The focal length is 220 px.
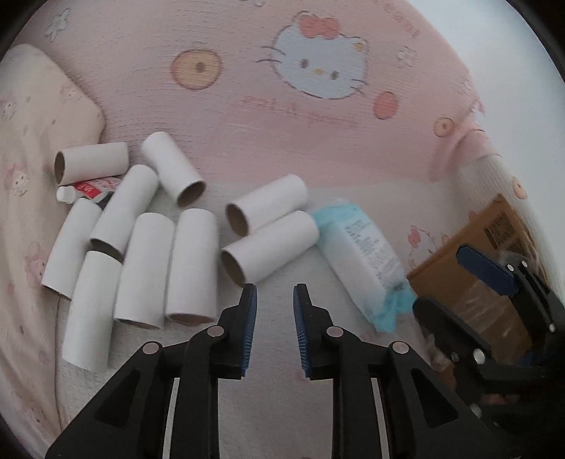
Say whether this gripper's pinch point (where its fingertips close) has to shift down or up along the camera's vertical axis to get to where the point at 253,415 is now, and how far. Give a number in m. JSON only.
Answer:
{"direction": "down", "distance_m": 0.130}

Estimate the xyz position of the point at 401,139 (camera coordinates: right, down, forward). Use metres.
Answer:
(0.275, -0.216, 0.398)

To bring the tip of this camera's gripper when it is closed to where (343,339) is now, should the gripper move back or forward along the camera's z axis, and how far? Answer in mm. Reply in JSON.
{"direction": "back", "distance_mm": 55}

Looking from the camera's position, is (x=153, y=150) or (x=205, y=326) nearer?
(x=205, y=326)

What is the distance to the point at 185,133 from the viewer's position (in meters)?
0.27

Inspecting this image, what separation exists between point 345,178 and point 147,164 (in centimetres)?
33.5

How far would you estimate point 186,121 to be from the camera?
0.26 m

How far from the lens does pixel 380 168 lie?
42.1cm

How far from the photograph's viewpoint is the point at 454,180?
1.339ft

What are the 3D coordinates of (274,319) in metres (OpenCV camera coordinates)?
(-0.005, 0.085, 0.210)

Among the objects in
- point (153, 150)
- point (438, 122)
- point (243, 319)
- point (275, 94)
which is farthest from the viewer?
point (438, 122)

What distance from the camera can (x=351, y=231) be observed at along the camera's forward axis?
0.786 feet

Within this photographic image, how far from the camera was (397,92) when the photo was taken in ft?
1.07

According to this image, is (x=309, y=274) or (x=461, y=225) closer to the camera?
(x=309, y=274)

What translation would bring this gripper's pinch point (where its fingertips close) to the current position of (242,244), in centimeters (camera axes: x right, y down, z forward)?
(-3.4, -2.7, 7.2)

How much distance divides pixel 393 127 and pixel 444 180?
215 millimetres

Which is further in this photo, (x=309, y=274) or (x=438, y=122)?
(x=438, y=122)

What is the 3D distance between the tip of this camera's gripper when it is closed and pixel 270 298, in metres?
0.10

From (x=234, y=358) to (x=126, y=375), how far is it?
1.66 inches

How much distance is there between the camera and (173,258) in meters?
0.18

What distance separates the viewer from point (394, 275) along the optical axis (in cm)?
23.2

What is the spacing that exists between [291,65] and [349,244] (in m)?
0.28

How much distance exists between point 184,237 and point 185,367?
0.478ft

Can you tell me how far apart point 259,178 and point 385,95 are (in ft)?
1.01

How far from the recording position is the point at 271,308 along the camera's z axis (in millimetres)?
215

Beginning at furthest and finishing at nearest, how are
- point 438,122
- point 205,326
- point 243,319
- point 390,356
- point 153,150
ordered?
point 438,122, point 153,150, point 205,326, point 243,319, point 390,356

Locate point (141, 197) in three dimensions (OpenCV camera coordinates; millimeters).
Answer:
(-150, -42, 200)
